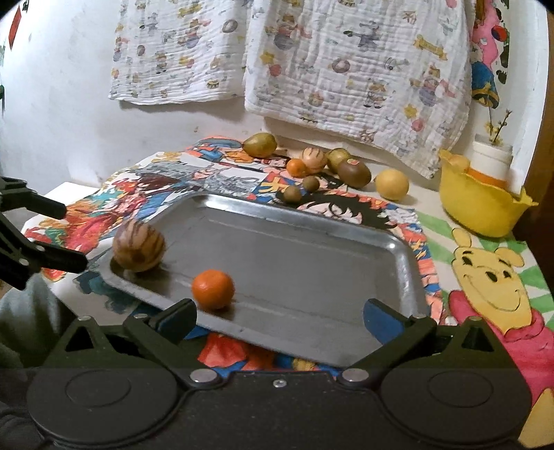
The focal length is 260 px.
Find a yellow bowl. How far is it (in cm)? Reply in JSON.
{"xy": [478, 204], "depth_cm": 32.3}
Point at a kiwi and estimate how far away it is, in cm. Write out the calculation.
Location: (354, 172)
Opposite edges: (353, 188), (355, 165)
Span in the image = √((355 − 353)² + (188 − 165)²) = 23 px
True span ≈ 4.1 cm
Depth = focal length × true span ÷ span in the image = 260 × 4.1 ÷ 23 = 46.3 cm
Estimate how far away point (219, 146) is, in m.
0.56
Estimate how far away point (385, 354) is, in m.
0.06
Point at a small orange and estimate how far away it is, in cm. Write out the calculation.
Location: (213, 289)
Opposite edges: (208, 269), (218, 311)
Span in the image = √((218 − 208)² + (311 − 269)²) = 43 px
True span ≈ 3.4 cm
Depth = focal length × true span ÷ span in the image = 260 × 3.4 ÷ 43 = 20.6 cm
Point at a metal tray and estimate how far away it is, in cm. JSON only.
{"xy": [409, 256], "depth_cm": 26.9}
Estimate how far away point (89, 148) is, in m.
0.81
